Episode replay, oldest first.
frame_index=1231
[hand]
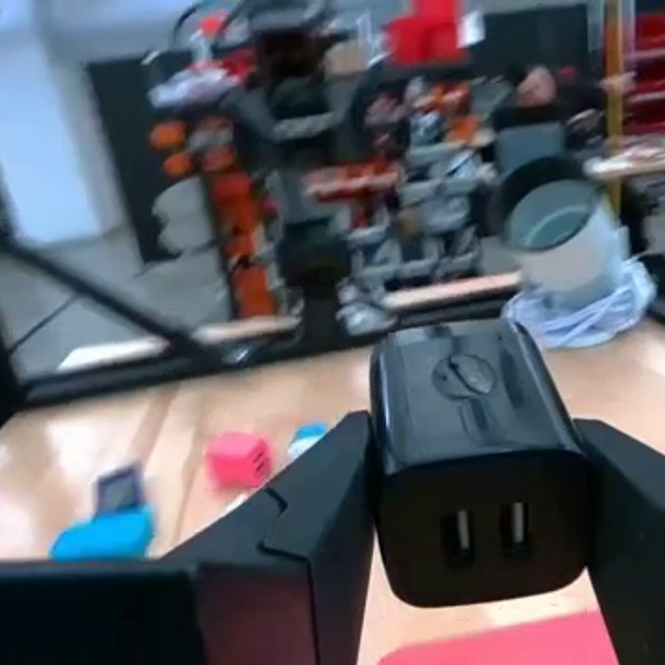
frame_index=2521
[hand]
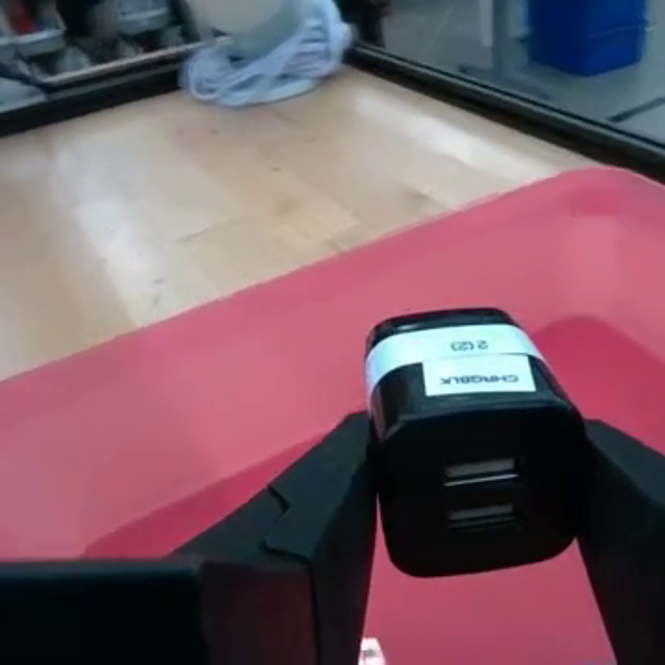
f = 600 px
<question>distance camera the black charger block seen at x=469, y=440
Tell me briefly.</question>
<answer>Approximately 8.9 centimetres.</answer>
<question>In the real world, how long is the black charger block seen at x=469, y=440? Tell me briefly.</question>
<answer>Around 4.6 centimetres, longest side.</answer>
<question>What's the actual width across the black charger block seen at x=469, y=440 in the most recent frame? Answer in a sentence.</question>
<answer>My estimate is 3.1 centimetres.</answer>
